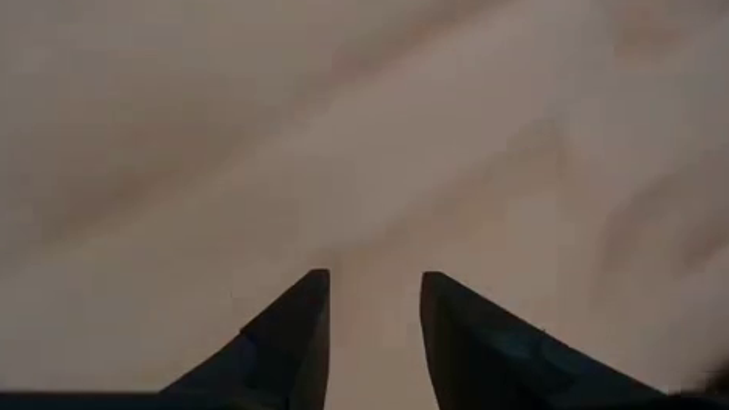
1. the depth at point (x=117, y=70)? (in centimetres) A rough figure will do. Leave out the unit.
14
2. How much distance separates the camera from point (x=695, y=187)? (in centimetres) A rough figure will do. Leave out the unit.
23
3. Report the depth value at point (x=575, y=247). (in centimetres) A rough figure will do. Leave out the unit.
21
